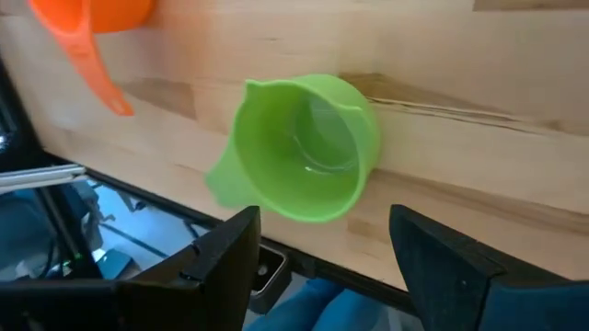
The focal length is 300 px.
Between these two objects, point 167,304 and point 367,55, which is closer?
point 167,304

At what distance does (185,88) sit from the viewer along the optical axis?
0.802 feet

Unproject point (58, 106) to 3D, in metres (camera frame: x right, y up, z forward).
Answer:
(-0.305, 0.077, 0.370)

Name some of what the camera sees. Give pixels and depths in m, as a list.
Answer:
- green cup (304, 146): 0.204 m

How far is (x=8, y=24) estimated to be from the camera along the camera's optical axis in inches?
13.43

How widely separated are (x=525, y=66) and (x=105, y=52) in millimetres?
324

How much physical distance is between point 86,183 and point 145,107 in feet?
0.772

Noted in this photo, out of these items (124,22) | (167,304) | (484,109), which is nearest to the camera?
(167,304)

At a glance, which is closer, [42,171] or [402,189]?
[402,189]

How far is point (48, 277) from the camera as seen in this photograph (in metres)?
0.541

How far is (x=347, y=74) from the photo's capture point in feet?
0.570

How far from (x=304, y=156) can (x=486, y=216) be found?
115 mm

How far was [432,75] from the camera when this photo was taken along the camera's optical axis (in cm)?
15.3

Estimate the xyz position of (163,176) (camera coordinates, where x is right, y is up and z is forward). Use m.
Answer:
(-0.149, -0.010, 0.320)

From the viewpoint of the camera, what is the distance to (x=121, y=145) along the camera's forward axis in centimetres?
33.5

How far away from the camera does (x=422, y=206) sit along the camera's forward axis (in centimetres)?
18.6

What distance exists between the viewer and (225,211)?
0.953 ft

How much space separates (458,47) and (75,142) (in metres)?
0.450
